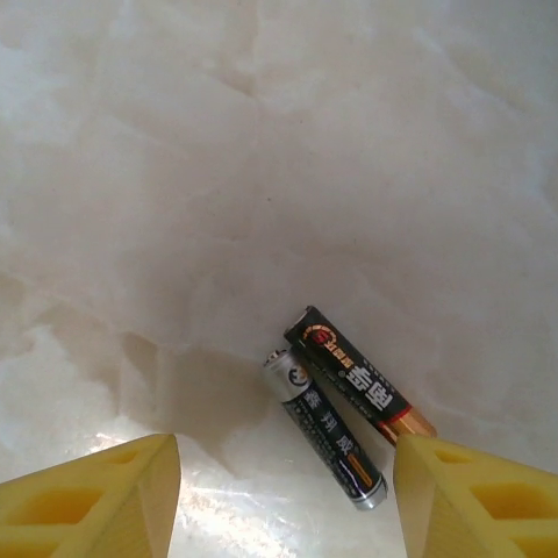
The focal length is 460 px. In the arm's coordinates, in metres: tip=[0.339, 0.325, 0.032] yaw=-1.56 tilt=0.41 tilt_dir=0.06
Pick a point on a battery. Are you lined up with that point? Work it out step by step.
Battery: at (312, 412)
Spot straight below the gripper: (289, 421)
Gap right in the picture ≈ 0.006 m
Gap up in the picture ≈ 0.005 m
Picture right, in the arm's axes = (cos(yaw), sin(yaw)) = (cos(-1.56), sin(-1.56)) = (0.011, -1.000)
Picture up, in the arm's axes = (-sin(yaw), cos(yaw)) = (1.000, 0.011)
Move = gap right × picture right + gap up × picture up = 0.006 × (0.011, -1.000) + 0.005 × (1.000, 0.011) = (0.005, -0.006) m
New position = tip + move = (0.339, 0.325) + (0.005, -0.006) = (0.344, 0.319) m
Length of the move = √(0.005² + (-0.006)²) = 0.008 m
Lined up (within 0.02 m)? 0.008 < 0.02, so yes
